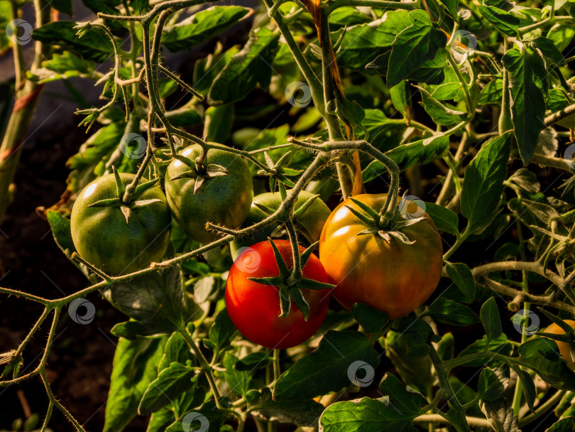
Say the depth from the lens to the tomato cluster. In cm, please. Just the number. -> 54.9
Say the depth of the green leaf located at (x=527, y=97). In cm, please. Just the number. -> 49.7
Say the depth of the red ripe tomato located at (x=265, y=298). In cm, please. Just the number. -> 53.4
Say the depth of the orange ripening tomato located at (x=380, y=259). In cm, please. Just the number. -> 51.6
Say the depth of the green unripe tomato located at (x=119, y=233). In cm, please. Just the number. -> 55.1
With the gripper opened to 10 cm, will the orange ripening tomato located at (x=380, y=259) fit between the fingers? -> yes
